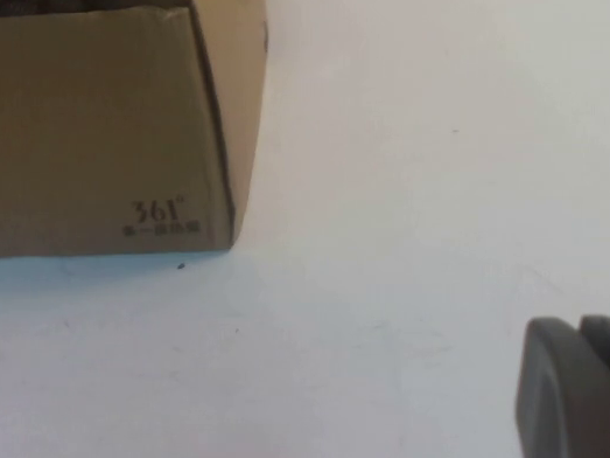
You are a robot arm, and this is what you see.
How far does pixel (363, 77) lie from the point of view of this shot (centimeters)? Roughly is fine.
48 cm.
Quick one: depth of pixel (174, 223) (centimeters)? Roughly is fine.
34 cm.
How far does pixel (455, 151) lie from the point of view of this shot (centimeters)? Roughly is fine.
40 cm.
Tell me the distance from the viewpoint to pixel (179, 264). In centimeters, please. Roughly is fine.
34 cm.
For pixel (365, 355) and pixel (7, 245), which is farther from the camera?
Pixel (7, 245).
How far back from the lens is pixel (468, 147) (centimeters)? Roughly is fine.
40 cm.
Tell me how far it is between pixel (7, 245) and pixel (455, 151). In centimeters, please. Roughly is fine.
24 cm.
